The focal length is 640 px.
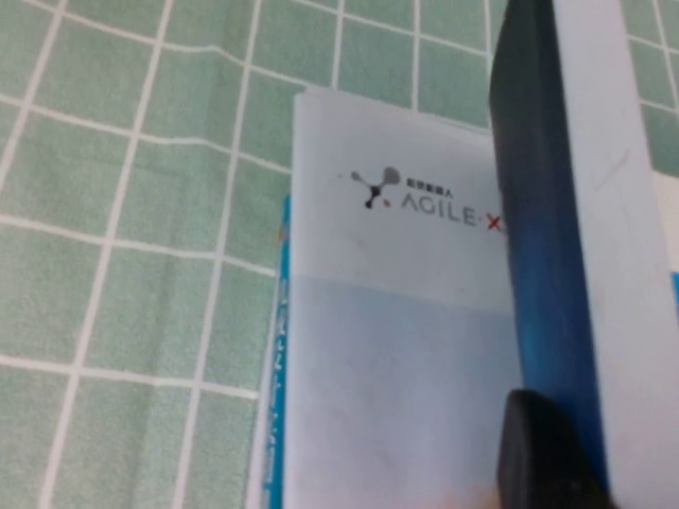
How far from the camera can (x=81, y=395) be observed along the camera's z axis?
0.21 metres

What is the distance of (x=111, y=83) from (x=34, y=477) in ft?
0.51

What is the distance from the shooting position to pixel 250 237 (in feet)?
0.84

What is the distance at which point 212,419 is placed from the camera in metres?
0.22

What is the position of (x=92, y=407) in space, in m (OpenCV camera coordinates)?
(-0.079, 0.048, 0.214)

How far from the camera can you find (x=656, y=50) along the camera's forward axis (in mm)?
380

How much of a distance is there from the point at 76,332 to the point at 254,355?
6.2 cm

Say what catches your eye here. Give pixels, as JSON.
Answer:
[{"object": "booklet", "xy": [393, 319]}]

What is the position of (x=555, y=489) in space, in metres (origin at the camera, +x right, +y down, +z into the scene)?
(0.028, 0.028, 0.081)

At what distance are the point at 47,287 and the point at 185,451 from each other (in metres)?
0.07

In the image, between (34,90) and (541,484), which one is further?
(34,90)

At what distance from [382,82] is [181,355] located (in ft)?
0.54

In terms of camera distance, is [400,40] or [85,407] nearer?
[85,407]

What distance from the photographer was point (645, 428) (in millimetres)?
87

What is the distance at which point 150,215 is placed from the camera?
0.813 feet

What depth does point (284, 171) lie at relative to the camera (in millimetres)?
272

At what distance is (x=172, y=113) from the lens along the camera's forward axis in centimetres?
26.9
